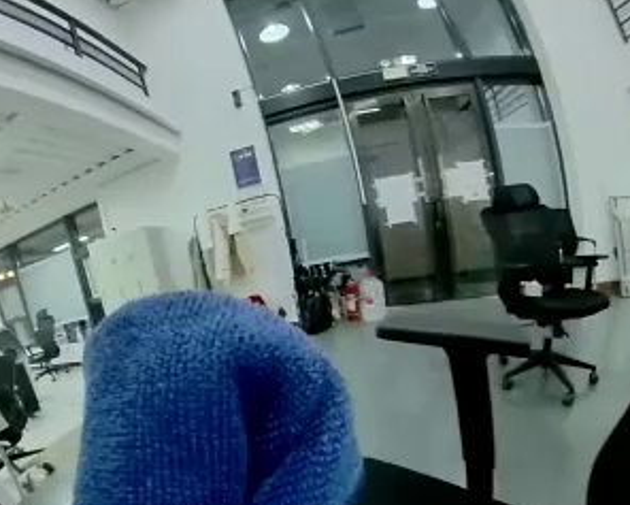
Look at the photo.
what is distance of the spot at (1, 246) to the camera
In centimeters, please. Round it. I'd estimate 392 cm.
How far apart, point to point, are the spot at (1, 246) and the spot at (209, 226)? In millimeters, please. Just about 4049 mm.
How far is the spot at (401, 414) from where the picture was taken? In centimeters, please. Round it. About 178 cm from the camera.
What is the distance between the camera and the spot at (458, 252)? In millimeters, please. 4118 mm, roughly.
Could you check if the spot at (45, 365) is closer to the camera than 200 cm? no
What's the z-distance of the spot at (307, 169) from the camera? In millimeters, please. Maybe 4122 mm.
